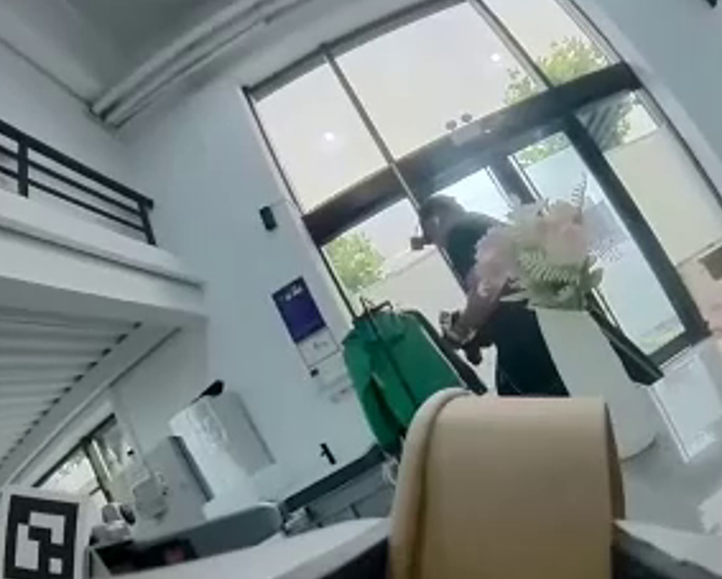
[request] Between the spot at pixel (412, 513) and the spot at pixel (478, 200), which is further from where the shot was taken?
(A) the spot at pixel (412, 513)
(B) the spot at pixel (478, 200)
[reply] (B) the spot at pixel (478, 200)
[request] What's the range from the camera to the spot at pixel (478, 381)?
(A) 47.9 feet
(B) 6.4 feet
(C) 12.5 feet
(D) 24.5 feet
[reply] (B) 6.4 feet
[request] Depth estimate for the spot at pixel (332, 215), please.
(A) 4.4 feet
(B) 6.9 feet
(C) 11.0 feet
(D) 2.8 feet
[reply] (C) 11.0 feet
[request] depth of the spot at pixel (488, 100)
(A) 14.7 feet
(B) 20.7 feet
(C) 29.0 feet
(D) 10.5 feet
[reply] (D) 10.5 feet
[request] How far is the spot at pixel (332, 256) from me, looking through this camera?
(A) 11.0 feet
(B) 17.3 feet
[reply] (A) 11.0 feet
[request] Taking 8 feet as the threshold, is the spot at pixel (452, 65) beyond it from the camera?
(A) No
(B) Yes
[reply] (B) Yes
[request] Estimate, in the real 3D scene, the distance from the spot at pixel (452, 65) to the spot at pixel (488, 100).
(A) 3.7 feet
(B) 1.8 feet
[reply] (B) 1.8 feet
